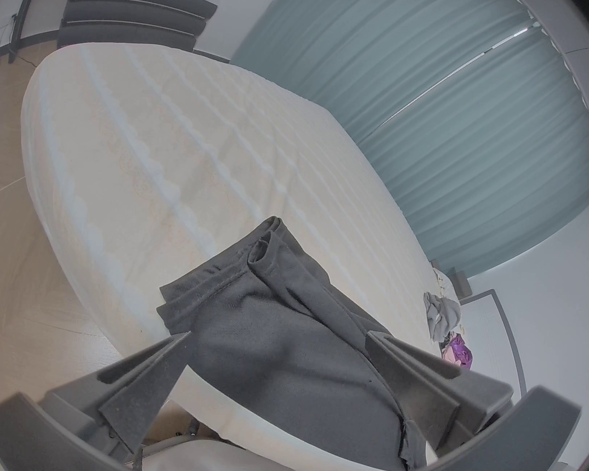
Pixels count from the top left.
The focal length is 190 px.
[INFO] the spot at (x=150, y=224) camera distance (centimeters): 12.5
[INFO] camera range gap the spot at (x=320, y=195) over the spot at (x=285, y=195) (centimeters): 8.3
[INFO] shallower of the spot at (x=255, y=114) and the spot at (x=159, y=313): spot at (x=159, y=313)
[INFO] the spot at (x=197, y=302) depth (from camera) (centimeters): 12.1
